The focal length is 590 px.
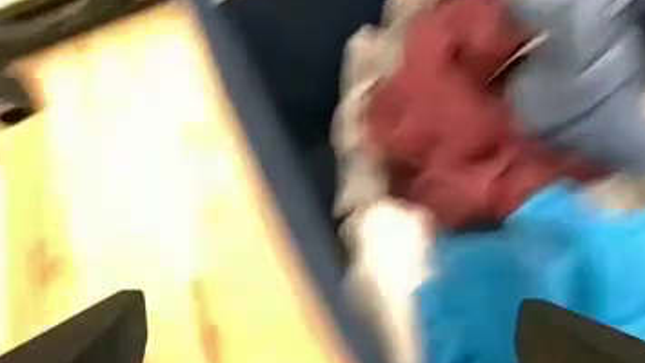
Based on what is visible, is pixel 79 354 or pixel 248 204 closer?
pixel 79 354

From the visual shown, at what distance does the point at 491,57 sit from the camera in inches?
12.42

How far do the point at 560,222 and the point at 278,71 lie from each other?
26.6 centimetres

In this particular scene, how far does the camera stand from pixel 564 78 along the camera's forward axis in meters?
0.28

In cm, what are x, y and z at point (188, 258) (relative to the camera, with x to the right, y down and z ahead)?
(-11.5, 6.6, 49.2)

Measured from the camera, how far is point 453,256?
263mm

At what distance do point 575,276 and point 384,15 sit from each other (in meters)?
0.28

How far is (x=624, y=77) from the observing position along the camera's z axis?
0.878 ft

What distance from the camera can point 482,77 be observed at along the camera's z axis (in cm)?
31.6

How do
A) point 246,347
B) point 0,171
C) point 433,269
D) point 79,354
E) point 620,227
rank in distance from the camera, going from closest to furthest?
point 79,354 < point 620,227 < point 433,269 < point 246,347 < point 0,171

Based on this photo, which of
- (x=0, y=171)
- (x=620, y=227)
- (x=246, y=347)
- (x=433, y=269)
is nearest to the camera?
(x=620, y=227)

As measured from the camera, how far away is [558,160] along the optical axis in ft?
0.96

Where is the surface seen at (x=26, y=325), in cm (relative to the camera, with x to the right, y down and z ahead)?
(-25.5, 12.4, 48.1)

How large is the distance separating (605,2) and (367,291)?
0.17m

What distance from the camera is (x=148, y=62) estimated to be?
0.61 metres

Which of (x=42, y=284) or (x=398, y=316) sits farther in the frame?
(x=42, y=284)

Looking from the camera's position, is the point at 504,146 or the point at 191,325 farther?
the point at 191,325

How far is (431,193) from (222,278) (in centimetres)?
23.5

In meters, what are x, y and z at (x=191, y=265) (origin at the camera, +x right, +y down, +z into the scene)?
(-0.111, 0.072, 0.488)

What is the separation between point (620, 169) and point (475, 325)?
10.9 centimetres

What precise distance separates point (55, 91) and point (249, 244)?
0.29 meters

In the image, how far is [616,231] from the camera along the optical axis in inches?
8.53

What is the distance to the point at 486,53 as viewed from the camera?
317 mm
